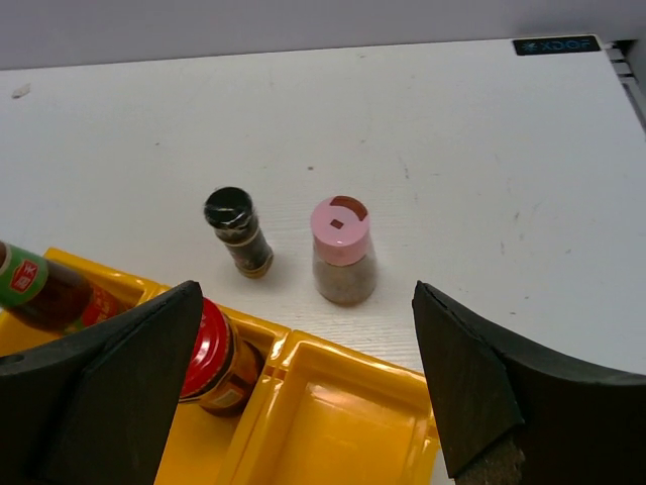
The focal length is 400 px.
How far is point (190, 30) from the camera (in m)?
0.555
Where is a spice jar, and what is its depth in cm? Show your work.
Location: (344, 267)
Opposite edges: (314, 251), (372, 249)
Span in pixels = sqrt((372 - 314)**2 + (251 - 249)**2) = 58 px
Actual span ~ 4.9 cm
Depth = focal length * actual span / span in pixels = 400 * 4.9 / 58 = 33.8 cm
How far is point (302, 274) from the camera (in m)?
0.408
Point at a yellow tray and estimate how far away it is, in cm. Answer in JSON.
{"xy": [335, 414], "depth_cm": 34.0}
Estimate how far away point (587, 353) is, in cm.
34.6
